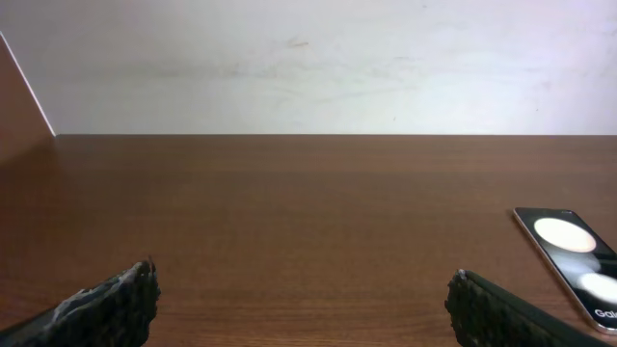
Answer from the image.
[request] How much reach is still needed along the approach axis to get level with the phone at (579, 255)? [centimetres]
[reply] Approximately 18.4 centimetres.
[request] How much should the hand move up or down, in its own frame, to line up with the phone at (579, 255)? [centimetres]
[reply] 14.7 centimetres down.
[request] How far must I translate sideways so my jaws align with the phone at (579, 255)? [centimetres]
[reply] 28.4 centimetres to the right.
